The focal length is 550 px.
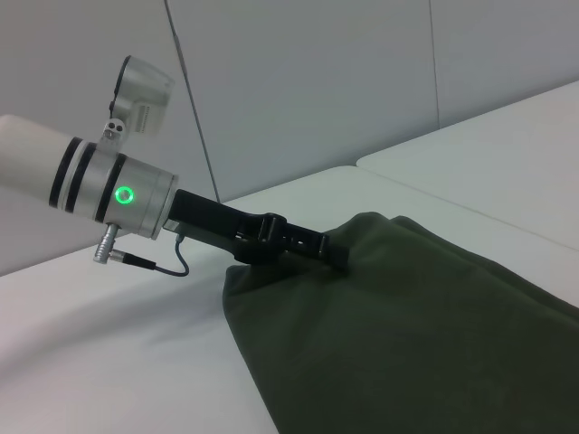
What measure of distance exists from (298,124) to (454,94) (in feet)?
0.94

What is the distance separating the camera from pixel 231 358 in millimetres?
435

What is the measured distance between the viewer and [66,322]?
0.54 meters

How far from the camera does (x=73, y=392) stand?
1.423ft

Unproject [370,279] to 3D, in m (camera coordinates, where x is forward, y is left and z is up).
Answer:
(0.495, -0.068, -0.055)

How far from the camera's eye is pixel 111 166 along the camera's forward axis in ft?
1.44

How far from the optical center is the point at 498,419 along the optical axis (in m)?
0.33

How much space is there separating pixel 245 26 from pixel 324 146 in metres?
0.21

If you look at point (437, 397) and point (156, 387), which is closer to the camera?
point (437, 397)

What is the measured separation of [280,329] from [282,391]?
72mm

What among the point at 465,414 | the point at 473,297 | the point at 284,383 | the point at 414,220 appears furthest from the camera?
the point at 414,220

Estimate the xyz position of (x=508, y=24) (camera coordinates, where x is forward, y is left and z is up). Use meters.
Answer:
(0.896, -0.346, 0.314)

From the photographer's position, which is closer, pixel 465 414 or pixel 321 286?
pixel 465 414

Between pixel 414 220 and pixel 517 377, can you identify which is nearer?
pixel 517 377

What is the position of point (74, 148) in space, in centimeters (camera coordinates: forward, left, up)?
(42.9, 17.1, 5.4)

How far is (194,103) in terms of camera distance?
2.347ft

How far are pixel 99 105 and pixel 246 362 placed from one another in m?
0.40

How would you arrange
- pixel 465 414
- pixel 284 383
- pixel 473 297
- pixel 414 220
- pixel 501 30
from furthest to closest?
pixel 501 30 > pixel 414 220 > pixel 473 297 > pixel 284 383 > pixel 465 414

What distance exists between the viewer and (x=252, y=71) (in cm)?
73.6

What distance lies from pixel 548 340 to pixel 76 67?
1.860 ft

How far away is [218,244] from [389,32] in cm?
47.6

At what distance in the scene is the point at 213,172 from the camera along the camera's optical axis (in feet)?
2.48

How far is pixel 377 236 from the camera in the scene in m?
0.56
